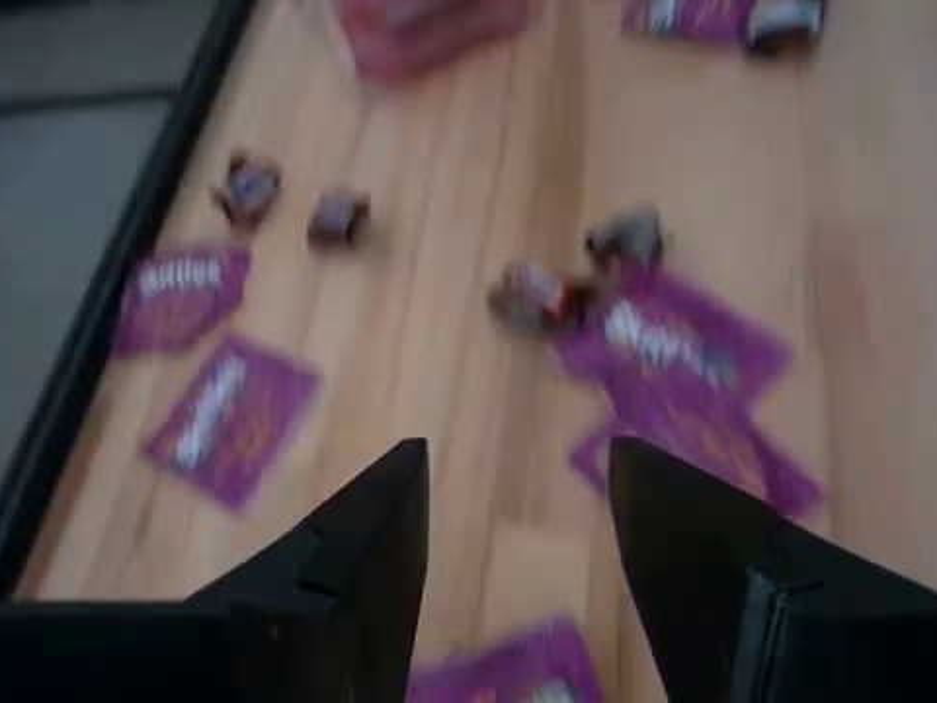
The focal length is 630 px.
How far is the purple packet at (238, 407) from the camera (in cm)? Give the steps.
Real size: about 8.1 cm
Opposite edges: (191, 481), (274, 352)
Size in pixels = sqrt((274 - 191)^2 + (481 - 352)^2) = 153 px
Distance from the camera = focal length * real size / size in pixels = 630 * 8.1 / 153 = 33.4 cm
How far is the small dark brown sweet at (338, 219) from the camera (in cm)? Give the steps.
Real size: about 2.9 cm
Opposite edges: (332, 245), (345, 194)
Size in pixels = sqrt((345 - 332)^2 + (245 - 194)^2) = 53 px
Distance from the camera = focal length * real size / size in pixels = 630 * 2.9 / 53 = 34.5 cm
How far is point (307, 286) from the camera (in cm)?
36.8
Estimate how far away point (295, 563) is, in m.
0.064
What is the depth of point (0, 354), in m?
1.603
